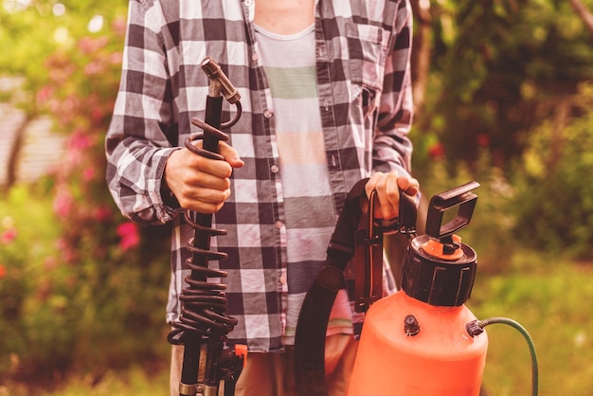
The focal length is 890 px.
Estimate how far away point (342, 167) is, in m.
1.36
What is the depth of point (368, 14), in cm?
139.6
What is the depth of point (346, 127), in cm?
135.9
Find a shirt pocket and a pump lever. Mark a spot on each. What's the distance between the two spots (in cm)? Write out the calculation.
Shirt pocket: at (367, 63), depth ≈ 139.0 cm
Pump lever: at (448, 204), depth ≈ 111.3 cm
Gap in the image plane ≈ 23.2 cm
Depth gap = 139.0 − 111.3 = 27.7 cm
Straight-line distance = √(gap in the image plane² + depth gap²) = √(23.2² + 27.7²) = 36.1 cm
